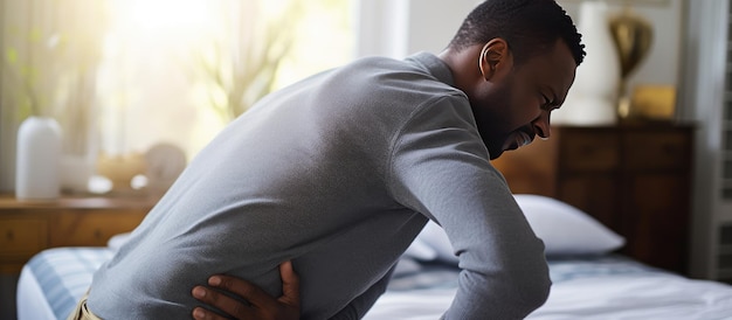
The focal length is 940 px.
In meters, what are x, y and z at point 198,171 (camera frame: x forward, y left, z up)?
(1.34, 0.24, -0.02)

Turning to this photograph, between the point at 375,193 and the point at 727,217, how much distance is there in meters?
3.89

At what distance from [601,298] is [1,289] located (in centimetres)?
235

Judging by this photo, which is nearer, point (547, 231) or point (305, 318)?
point (305, 318)

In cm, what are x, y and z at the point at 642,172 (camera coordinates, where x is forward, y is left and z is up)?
(401, -117, -5)

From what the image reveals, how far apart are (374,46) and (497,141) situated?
2.85 m

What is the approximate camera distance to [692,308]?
223 centimetres

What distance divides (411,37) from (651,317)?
6.62 feet

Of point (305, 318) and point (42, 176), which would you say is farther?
point (42, 176)

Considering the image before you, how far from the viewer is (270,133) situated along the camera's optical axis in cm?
123

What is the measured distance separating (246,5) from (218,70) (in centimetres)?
30

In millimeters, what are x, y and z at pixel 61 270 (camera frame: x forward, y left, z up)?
(2539, 820, -297)

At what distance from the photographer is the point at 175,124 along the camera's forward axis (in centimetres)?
393

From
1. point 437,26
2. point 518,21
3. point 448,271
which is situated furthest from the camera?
point 437,26

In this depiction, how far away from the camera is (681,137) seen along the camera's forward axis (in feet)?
13.3

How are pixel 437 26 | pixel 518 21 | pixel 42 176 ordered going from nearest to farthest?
pixel 518 21 < pixel 42 176 < pixel 437 26

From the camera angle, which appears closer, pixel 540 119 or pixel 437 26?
pixel 540 119

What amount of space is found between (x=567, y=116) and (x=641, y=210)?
0.53 metres

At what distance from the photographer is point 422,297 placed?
2.36 meters

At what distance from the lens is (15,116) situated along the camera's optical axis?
3605 mm

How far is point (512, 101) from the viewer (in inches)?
48.1

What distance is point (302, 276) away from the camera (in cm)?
126

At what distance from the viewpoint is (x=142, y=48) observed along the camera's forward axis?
3809mm
